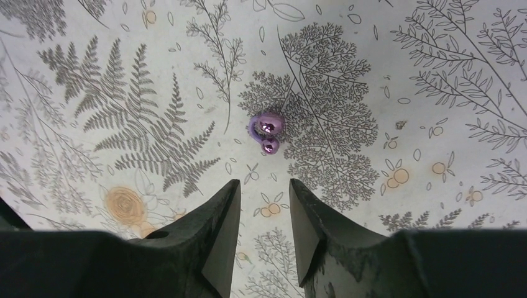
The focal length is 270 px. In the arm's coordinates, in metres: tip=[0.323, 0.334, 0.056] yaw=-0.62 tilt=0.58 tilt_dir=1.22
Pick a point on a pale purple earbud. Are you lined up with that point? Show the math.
Pale purple earbud: pixel (268, 121)
Where the gripper would land: (277, 154)
Gap right in the picture ≈ -0.005 m
Gap up in the picture ≈ 0.026 m
Picture right, in the arm's axes = (cos(yaw), sin(yaw)) = (cos(-0.62), sin(-0.62)) = (0.814, -0.581)
Picture up, in the arm's axes = (-sin(yaw), cos(yaw)) = (0.581, 0.814)
Move = gap right · picture right + gap up · picture up = -0.005 · (0.814, -0.581) + 0.026 · (0.581, 0.814) = (0.011, 0.024) m
New position = tip + move = (0.323, 0.334) + (0.011, 0.024) = (0.334, 0.358) m
Distance to move = √(0.011² + 0.024²) = 0.026 m
Lined up (within 0.02 m)? 0.026 ≥ 0.02, so no
